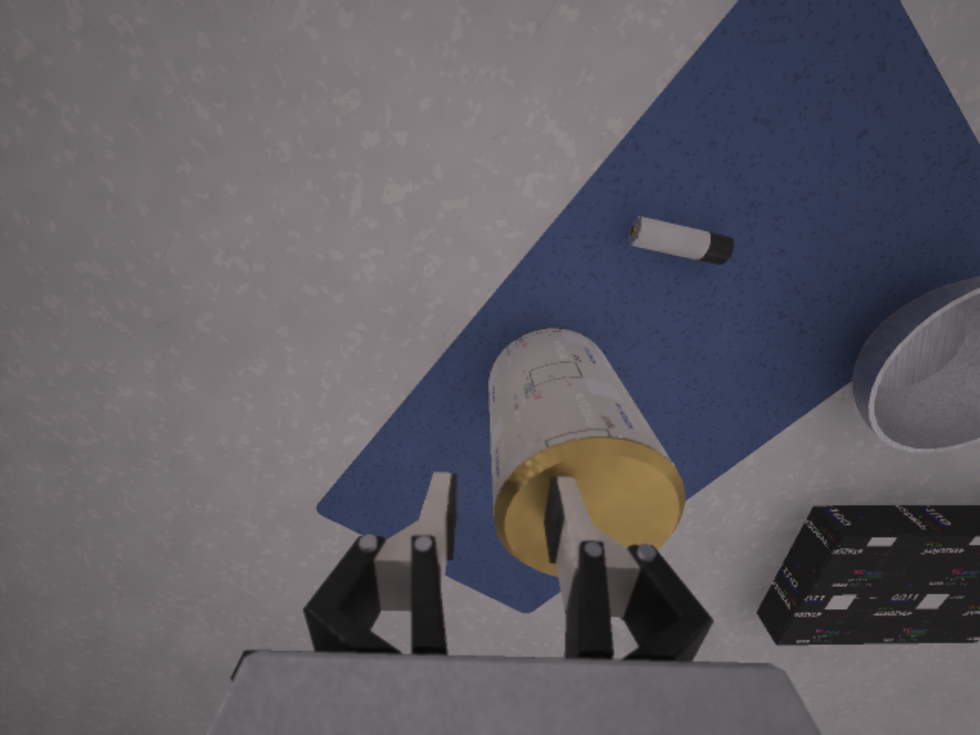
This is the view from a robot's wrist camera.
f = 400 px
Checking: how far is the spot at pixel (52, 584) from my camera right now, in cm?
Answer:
Roughly 32.8 cm from the viewpoint.
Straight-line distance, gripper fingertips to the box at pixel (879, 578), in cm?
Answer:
I'd put it at 34.8 cm.
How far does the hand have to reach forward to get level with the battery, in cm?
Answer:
The battery: 9.9 cm.
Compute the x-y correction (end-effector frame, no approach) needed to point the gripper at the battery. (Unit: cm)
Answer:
Adjust 9.0 cm to the right and 7.2 cm up.
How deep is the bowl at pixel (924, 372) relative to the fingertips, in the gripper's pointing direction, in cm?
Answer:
Looks like 11.2 cm.
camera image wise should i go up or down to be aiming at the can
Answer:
Up, toward the can.
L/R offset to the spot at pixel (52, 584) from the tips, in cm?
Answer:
My estimate is 36.3 cm to the left.
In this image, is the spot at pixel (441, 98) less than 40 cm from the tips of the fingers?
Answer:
Yep.
